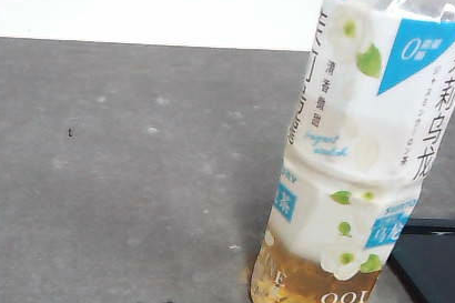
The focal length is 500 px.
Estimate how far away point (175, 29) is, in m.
0.696
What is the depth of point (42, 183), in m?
0.384
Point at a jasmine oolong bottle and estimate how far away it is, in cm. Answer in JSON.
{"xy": [400, 28], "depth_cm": 17.0}
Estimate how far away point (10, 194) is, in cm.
36.8
